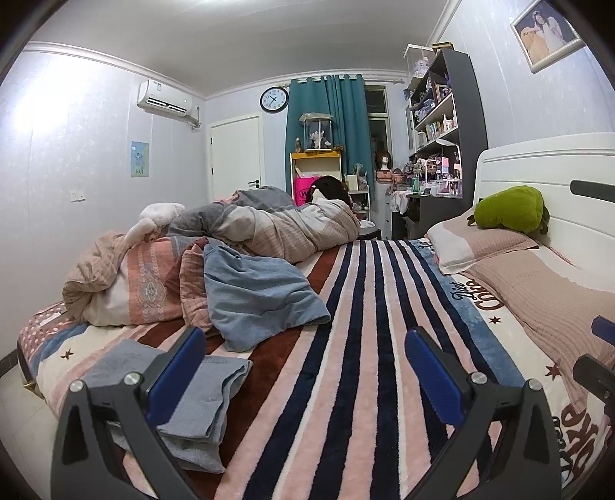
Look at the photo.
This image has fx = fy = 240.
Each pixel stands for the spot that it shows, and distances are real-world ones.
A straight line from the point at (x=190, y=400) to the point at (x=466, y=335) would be 0.55 meters long.
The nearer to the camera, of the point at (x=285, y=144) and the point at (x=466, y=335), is the point at (x=466, y=335).
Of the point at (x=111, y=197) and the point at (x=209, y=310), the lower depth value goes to the point at (x=209, y=310).
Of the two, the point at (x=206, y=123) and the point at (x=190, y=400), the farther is the point at (x=206, y=123).
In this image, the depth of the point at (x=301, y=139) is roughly 2.75 meters.
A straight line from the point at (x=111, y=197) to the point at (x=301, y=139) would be 2.32 meters long.
